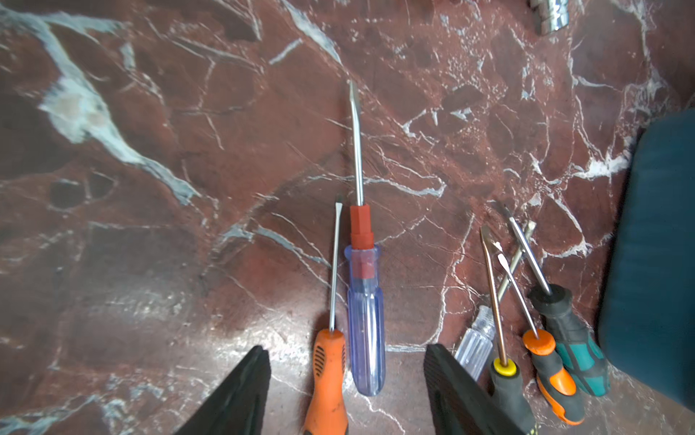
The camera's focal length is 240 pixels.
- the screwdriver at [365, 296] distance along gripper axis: 42 millimeters
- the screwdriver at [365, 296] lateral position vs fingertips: 11 millimeters right
